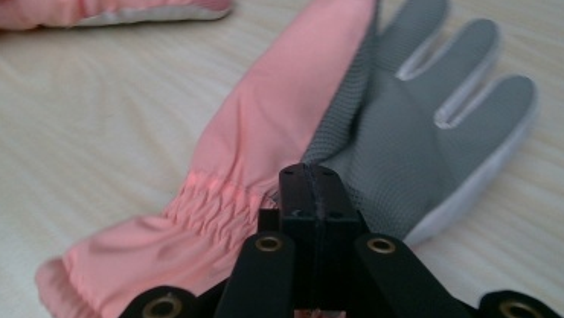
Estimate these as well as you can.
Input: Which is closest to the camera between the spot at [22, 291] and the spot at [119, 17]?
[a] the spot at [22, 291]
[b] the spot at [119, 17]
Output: a
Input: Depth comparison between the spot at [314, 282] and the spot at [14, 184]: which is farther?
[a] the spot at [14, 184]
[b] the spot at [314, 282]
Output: a
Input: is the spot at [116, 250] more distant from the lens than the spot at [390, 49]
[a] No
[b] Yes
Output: a
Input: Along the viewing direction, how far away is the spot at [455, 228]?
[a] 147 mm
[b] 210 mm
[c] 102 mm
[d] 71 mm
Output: a
